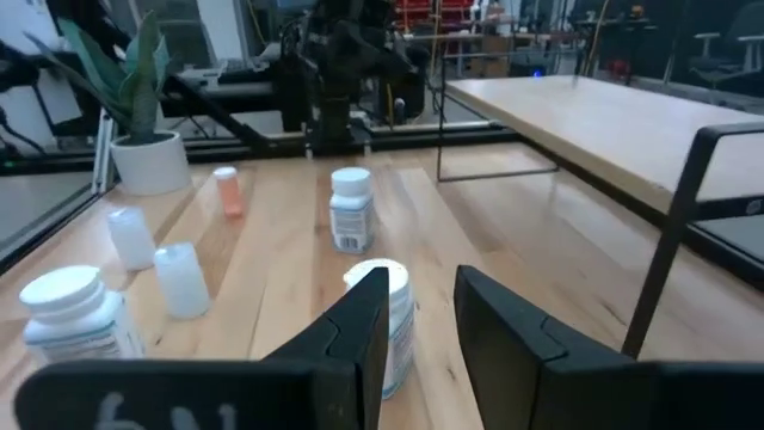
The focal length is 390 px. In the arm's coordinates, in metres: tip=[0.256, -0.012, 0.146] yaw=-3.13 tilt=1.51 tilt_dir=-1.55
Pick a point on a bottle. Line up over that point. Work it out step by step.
Bottle: at (80, 326)
Going straight down, the gripper lands: below the image
Error right in the image ~ -0.210 m
Error up in the image ~ 0.101 m
Image right, in the arm's axes = (cos(yaw), sin(yaw)) = (cos(-3.13), sin(-3.13)) = (-1.000, -0.012)
Image up, in the arm's axes = (-sin(yaw), cos(yaw)) = (0.012, -1.000)
Move = error right * image right + error up * image up = -0.210 * (-1.000, -0.012) + 0.101 * (0.012, -1.000) = (0.211, -0.098) m
New position = tip + move = (0.256, -0.012) + (0.211, -0.098) = (0.467, -0.110) m
Distance to move = sqrt(0.211**2 + (-0.098)**2) = 0.233 m
Lined up before moving (within 0.02 m)? 0.233 >= 0.02, so no
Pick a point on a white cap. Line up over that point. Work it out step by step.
White cap: at (351, 178)
Going straight down, the gripper lands: below the image
Error right in the image ~ -0.050 m
Error up in the image ~ 0.283 m
Image right, in the arm's axes = (cos(yaw), sin(yaw)) = (cos(-3.13), sin(-3.13)) = (-1.000, -0.012)
Image up, in the arm's axes = (-sin(yaw), cos(yaw)) = (0.012, -1.000)
Move = error right * image right + error up * image up = -0.050 * (-1.000, -0.012) + 0.283 * (0.012, -1.000) = (0.053, -0.282) m
New position = tip + move = (0.256, -0.012) + (0.053, -0.282) = (0.309, -0.294) m
Distance to move = sqrt(0.053**2 + (-0.282)**2) = 0.287 m
Lined up before moving (within 0.02 m)? 0.287 >= 0.02, so no
